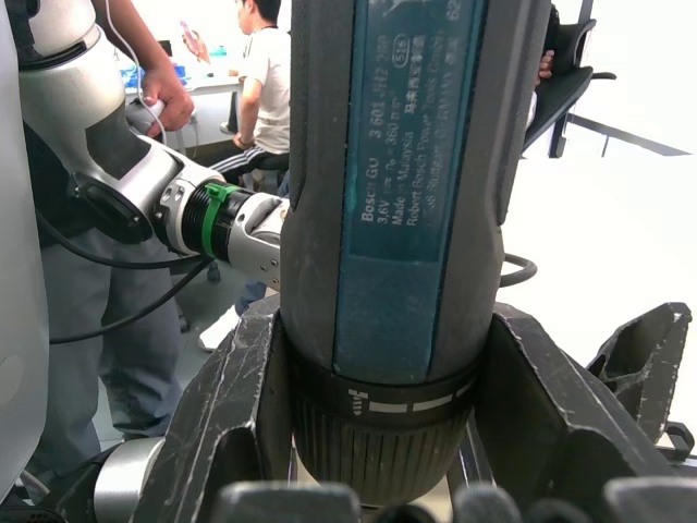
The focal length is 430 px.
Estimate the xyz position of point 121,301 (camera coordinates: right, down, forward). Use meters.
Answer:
(-0.367, 0.070, 0.681)

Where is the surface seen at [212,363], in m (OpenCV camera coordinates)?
(-0.021, 0.016, 0.065)

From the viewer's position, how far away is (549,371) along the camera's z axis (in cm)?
6.3

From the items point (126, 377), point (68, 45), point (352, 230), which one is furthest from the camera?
point (126, 377)

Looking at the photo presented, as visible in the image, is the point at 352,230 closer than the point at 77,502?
Yes

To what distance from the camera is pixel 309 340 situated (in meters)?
0.070

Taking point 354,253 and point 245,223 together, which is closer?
point 354,253

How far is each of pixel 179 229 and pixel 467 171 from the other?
27.0 centimetres

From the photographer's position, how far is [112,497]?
28.6cm

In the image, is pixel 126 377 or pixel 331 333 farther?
pixel 126 377

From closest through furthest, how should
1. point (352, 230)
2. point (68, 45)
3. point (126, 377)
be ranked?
1. point (352, 230)
2. point (68, 45)
3. point (126, 377)

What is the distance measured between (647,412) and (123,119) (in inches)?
12.59

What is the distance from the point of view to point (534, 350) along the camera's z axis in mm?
66

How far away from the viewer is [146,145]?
303 mm

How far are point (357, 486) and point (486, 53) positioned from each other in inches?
3.14

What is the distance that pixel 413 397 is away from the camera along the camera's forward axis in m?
0.070

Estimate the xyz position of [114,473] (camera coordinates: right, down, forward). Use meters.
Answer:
(-0.164, 0.151, 0.294)

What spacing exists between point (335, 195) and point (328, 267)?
0.035 ft

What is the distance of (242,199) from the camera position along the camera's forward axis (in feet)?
0.930

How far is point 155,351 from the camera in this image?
0.837 m

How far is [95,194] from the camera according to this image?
0.925ft

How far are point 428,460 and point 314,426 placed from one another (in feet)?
0.076
